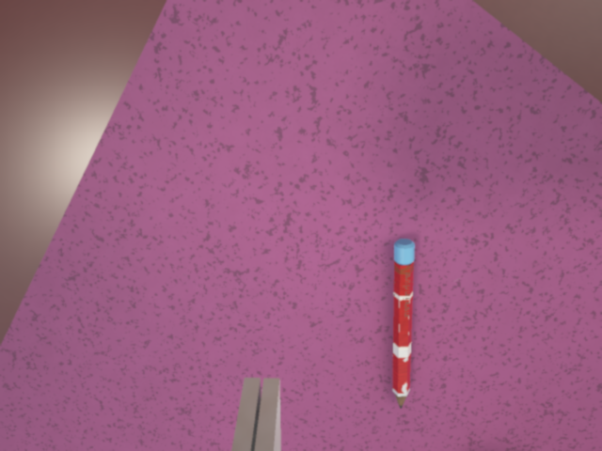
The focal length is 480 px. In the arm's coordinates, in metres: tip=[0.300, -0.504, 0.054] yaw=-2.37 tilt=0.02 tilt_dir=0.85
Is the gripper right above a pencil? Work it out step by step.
Pencil: at (403, 318)
Spot straight below the gripper: (286, 246)
Offset right in the picture ≈ 0.048 m
Offset up in the picture ≈ -0.027 m
Picture right, in the arm's axes = (cos(yaw), sin(yaw)) = (cos(-2.37), sin(-2.37)) = (-0.717, -0.697)
Picture up, in the arm's axes = (-sin(yaw), cos(yaw)) = (0.697, -0.717)
Move = offset right × picture right + offset up × picture up = 0.048 × (-0.717, -0.697) + (-0.027) × (0.697, -0.717) = (-0.053, -0.014) m
New position = tip + move = (0.300, -0.504) + (-0.053, -0.014) = (0.247, -0.518) m
Length of the move = √((-0.053)² + (-0.014)²) = 0.055 m
Lined up (within 0.02 m)? 0.055 ≥ 0.02, so no
